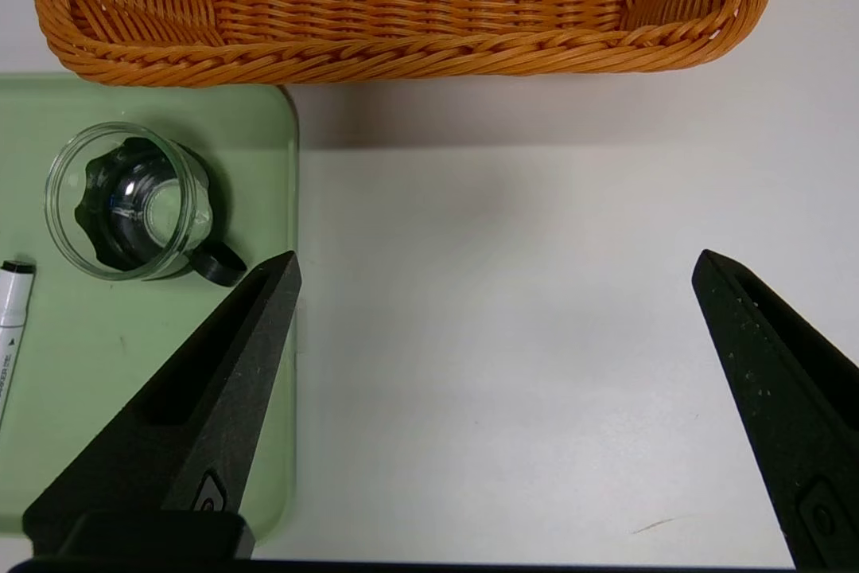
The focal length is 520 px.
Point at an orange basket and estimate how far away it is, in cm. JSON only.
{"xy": [130, 42], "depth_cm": 23.4}
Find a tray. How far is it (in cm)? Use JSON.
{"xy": [105, 327], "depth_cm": 30.4}
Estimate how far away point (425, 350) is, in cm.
29.1
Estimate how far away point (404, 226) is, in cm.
29.6
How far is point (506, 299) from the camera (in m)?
0.290
